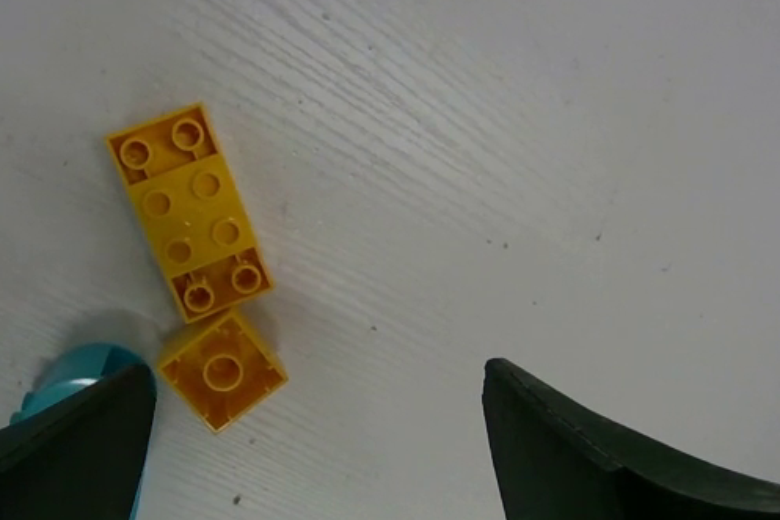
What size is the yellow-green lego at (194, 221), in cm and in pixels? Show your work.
Actual span ≈ 6.1 cm
Opposite edges: (154, 121), (227, 304)
Apparent span = √((227 − 154)² + (304 − 121)²) = 197 px
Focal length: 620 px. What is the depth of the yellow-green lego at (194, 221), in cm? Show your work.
Depth = focal length × actual span / apparent span = 620 × 6.1 / 197 = 19.2 cm
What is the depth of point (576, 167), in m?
0.239
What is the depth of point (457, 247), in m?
0.236
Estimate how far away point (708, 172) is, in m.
0.253
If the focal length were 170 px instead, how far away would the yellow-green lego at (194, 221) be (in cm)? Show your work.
Depth = focal length × actual span / apparent span = 170 × 6.1 / 197 = 5.3 cm
